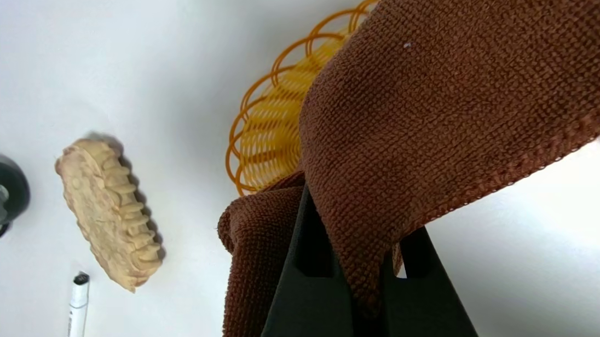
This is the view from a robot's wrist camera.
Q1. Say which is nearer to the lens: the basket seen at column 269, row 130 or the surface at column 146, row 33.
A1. The basket seen at column 269, row 130.

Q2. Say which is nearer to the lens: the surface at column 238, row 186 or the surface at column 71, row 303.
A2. The surface at column 238, row 186.

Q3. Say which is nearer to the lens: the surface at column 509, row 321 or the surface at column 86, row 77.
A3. The surface at column 509, row 321.

